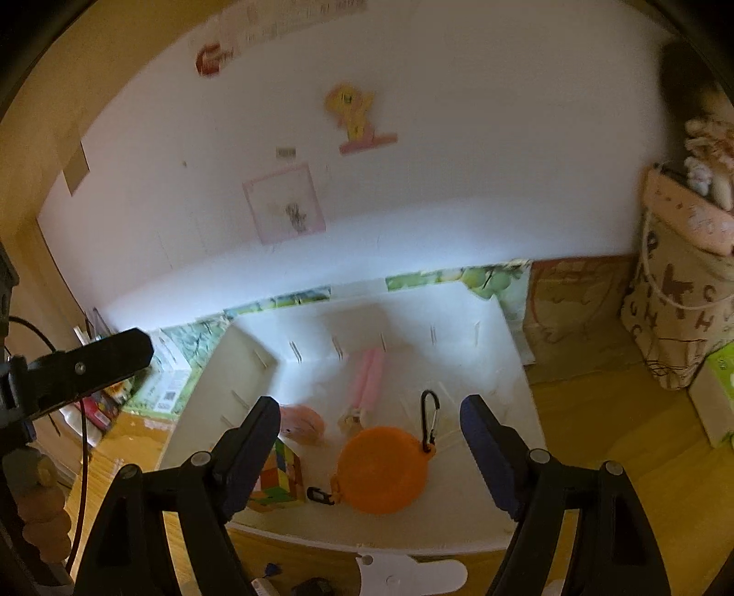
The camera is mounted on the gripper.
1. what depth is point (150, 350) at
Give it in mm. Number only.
98
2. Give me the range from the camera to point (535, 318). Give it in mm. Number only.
310
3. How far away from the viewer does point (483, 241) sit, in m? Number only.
0.258
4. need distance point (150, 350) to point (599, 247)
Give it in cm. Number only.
40.0
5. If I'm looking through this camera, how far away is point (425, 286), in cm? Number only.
29.2
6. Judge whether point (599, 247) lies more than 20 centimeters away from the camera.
yes
